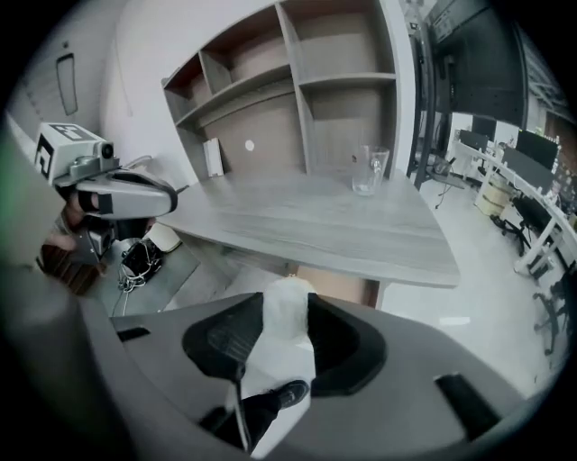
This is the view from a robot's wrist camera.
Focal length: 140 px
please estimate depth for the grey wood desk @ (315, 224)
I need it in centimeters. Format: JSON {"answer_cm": 25.5}
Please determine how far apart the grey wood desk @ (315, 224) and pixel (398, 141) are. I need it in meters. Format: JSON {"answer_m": 0.323}
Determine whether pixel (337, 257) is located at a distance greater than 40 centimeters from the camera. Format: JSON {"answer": false}
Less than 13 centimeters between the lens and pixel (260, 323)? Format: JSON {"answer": true}
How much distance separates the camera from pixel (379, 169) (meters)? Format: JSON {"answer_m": 0.235}
